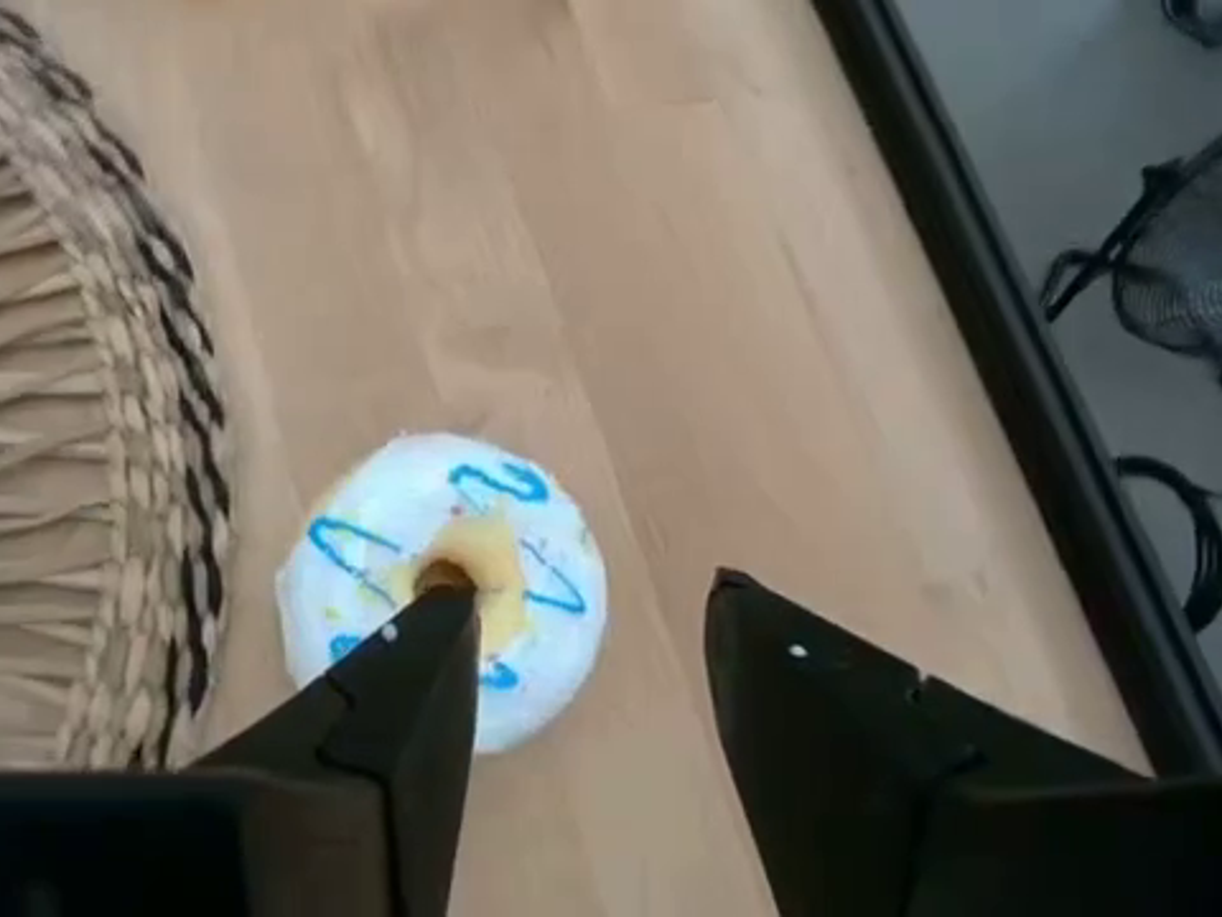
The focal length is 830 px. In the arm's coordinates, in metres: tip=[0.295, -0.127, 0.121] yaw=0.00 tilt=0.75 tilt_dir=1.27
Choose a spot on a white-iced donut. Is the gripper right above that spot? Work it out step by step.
White-iced donut: at (449, 500)
Going straight down, the gripper lands at: (431, 681)
Error right in the picture ~ -0.002 m
Error up in the picture ~ 0.041 m
Picture right, in the arm's axes = (cos(yaw), sin(yaw)) = (cos(0.00), sin(0.00)) = (1.000, 0.000)
Picture up, in the arm's axes = (-sin(yaw), cos(yaw)) = (0.000, 1.000)
Move = error right * picture right + error up * picture up = -0.002 * (1.000, 0.000) + 0.041 * (0.000, 1.000) = (-0.002, 0.041) m
Goal = tip + move = (0.295, -0.127) + (-0.002, 0.041) = (0.293, -0.086) m
Distance to move = sqrt((-0.002)**2 + 0.041**2) = 0.041 m
Lined up (within 0.02 m)? 0.041 >= 0.02, so no
